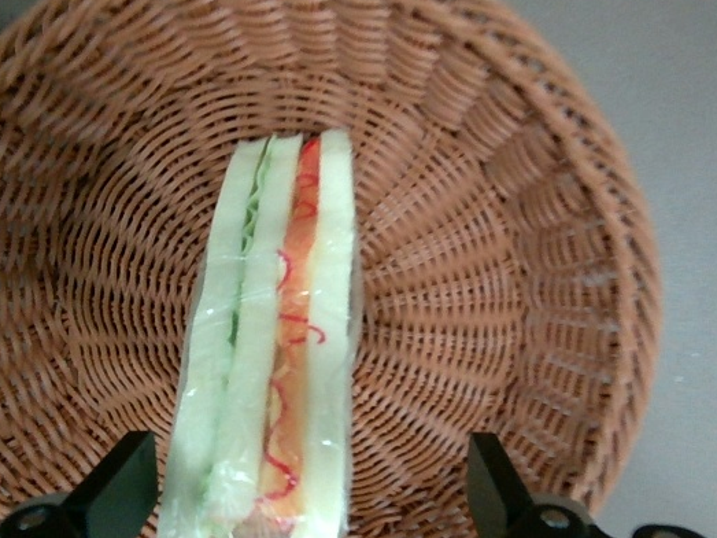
Question: Distance of the basket near (517, 265) from the lens?
Answer: Around 23.9cm

Question: For the point at (114, 155) and the wrapped sandwich near (272, 361), which is farther from the camera?
Answer: The point at (114, 155)

Question: camera to the point at (266, 40) distance pls
Answer: Around 21.0cm

Question: Is the camera more than 30cm away from the point at (305, 365)? (Y/N)
Answer: N

Question: How long would a straight line from the basket near (517, 265) to the wrapped sandwich near (272, 361) be?
Answer: Around 13.2cm

